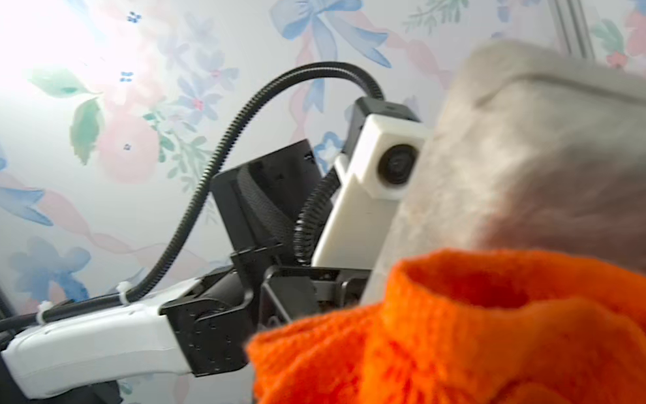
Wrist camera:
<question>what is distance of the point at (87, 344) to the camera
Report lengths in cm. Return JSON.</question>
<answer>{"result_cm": 37.1}</answer>
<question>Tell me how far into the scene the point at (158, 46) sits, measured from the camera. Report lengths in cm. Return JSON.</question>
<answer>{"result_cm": 69.0}</answer>
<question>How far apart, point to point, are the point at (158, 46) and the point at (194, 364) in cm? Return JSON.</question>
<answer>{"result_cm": 49.4}</answer>
